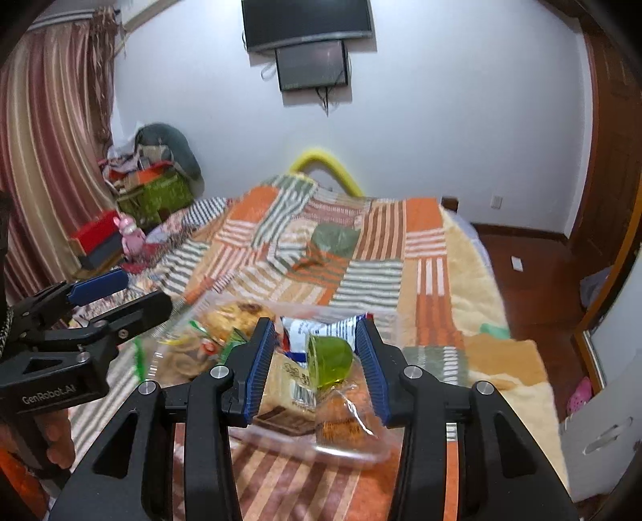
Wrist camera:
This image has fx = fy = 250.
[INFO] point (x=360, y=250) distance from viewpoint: 595 mm
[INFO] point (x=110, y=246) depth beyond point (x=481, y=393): 820 mm
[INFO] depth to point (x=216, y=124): 1395 mm
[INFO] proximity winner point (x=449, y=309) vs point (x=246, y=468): Point (x=246, y=468)
